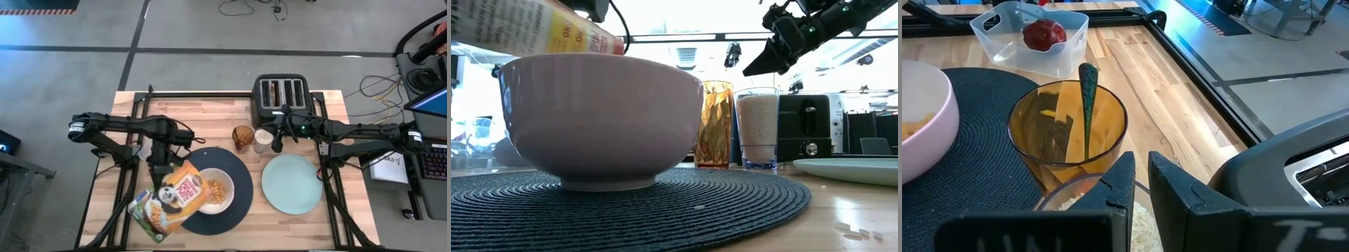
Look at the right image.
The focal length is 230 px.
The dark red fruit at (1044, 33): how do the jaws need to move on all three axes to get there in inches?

left: 6.7 / up: 2.6 / forward: 15.6

